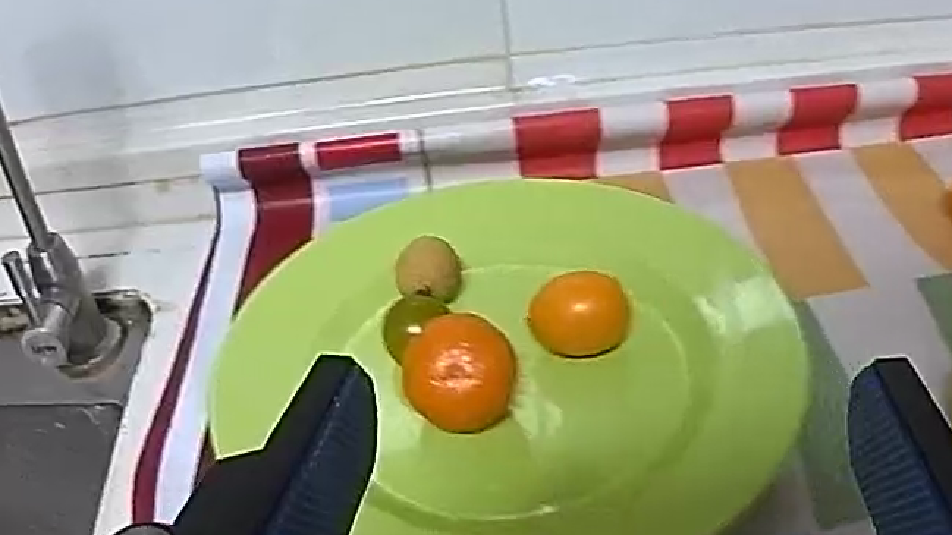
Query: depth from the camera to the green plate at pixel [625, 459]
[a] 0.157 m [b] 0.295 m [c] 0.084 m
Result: b
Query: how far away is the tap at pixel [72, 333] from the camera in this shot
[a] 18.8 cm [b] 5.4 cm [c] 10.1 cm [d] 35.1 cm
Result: d
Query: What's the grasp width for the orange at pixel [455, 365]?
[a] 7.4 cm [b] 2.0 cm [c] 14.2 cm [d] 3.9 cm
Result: d
